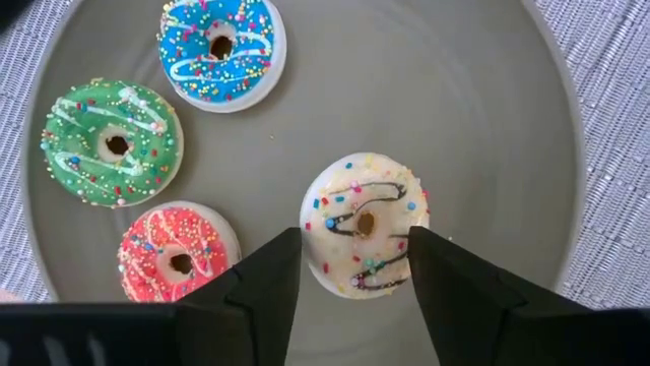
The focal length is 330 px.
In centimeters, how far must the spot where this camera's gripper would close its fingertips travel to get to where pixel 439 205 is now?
4.1

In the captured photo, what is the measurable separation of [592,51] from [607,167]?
0.148 feet

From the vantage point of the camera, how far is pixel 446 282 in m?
0.08

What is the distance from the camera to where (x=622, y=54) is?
124mm

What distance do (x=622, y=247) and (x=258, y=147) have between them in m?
0.15

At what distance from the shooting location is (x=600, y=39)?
12.5 cm

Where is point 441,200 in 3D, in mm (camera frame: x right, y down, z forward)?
(45, 6, 130)

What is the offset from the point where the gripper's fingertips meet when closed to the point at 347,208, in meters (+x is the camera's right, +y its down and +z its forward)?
(-0.004, -0.012, -0.003)

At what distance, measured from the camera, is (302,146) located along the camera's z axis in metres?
0.13

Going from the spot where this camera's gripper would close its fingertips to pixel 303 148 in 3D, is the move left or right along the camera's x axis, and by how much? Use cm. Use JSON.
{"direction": "left", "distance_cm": 2.0}

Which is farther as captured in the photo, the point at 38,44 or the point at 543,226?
the point at 38,44

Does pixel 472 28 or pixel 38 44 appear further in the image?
pixel 38 44

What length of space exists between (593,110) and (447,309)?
0.11 meters

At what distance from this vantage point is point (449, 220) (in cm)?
12.9

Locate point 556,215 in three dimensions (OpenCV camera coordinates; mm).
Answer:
(80, 10, 114)

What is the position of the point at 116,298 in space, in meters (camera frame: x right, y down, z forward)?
(-0.086, 0.045, 0.132)

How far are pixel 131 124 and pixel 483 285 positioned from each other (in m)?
0.13

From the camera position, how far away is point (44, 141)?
118mm

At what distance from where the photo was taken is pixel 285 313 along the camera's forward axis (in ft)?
0.28

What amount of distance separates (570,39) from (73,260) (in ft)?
0.69

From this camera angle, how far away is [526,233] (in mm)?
117

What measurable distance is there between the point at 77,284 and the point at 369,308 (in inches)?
4.53

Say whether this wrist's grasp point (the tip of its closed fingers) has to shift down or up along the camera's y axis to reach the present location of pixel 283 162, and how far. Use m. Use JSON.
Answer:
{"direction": "up", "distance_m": 0.029}

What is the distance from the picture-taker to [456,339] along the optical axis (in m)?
0.07
